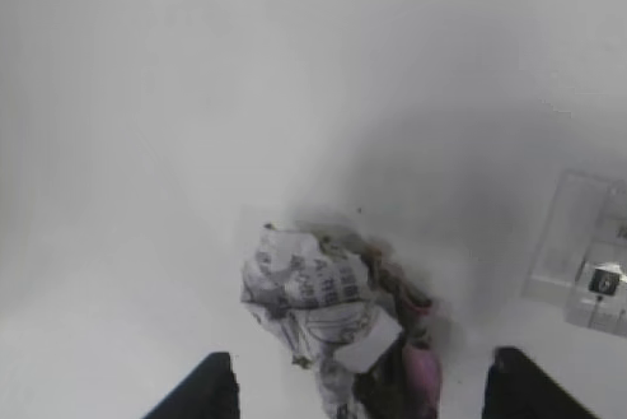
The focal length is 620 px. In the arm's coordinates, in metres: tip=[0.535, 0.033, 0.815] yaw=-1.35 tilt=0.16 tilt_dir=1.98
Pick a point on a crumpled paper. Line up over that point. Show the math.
Crumpled paper: pixel (342, 357)
Where the gripper would land: (357, 368)
Offset right in the image ~ -0.003 m
Offset up in the image ~ 0.004 m
Image right, in the arm's axes = (cos(yaw), sin(yaw)) = (cos(-1.35), sin(-1.35)) = (0.219, -0.976)
Image up, in the arm's axes = (-sin(yaw), cos(yaw)) = (0.976, 0.219)
Move = offset right * image right + offset up * image up = -0.003 * (0.219, -0.976) + 0.004 * (0.976, 0.219) = (0.003, 0.004) m
New position = tip + move = (0.535, 0.033) + (0.003, 0.004) = (0.538, 0.037) m
Length of the move = sqrt(0.003**2 + 0.004**2) = 0.005 m
Lined up already (within 0.02 m)? 0.005 < 0.02, so yes
